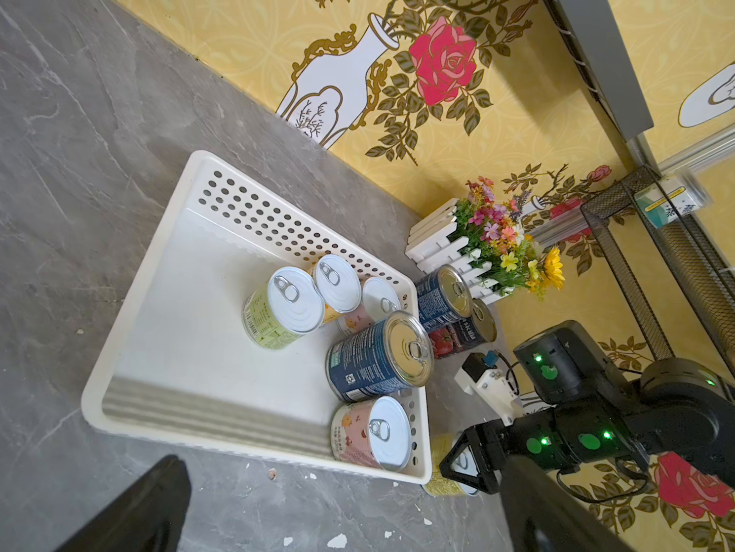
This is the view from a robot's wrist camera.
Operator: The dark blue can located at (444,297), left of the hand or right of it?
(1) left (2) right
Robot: 2
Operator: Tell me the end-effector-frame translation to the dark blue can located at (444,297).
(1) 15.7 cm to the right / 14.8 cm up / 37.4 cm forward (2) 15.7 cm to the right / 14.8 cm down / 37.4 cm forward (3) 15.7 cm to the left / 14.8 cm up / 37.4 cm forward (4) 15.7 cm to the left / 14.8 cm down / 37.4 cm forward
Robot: 2
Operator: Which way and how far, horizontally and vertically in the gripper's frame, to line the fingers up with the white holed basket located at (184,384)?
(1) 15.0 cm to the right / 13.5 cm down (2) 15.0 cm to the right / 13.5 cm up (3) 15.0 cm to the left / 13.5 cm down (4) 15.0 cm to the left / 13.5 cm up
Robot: 3
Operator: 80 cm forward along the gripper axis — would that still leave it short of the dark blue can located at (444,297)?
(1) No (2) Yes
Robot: 1
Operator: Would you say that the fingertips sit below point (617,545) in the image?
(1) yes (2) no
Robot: 2
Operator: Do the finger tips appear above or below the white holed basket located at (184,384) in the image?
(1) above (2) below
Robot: 2
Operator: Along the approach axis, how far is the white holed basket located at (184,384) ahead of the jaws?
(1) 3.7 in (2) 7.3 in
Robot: 2
